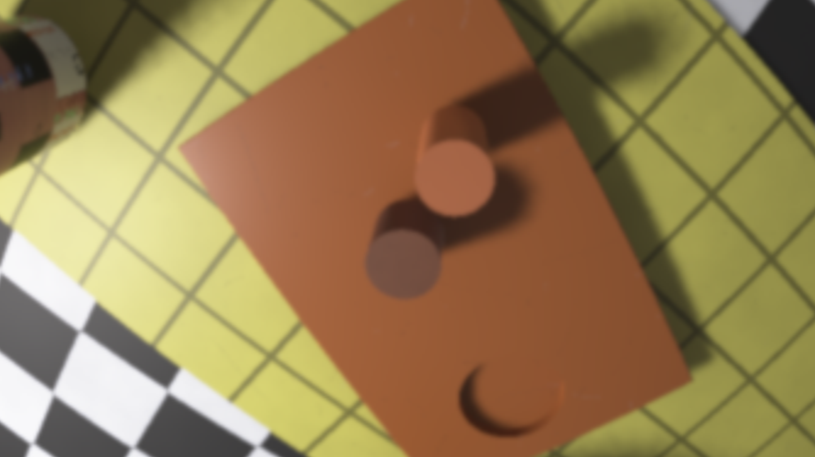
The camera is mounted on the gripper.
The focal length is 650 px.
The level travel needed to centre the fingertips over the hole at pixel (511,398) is 66 mm.
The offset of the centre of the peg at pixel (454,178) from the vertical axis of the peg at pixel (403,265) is 36 mm.
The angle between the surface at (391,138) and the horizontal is 0 degrees.
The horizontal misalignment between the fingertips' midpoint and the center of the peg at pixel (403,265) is 14 mm.
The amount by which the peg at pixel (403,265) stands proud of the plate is 27 mm.
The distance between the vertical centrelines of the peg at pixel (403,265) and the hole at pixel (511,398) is 80 mm.
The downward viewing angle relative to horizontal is 67 degrees.
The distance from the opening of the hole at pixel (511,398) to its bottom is 6 mm.
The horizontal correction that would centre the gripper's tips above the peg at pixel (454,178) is 48 mm.
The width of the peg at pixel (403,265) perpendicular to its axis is 23 mm.
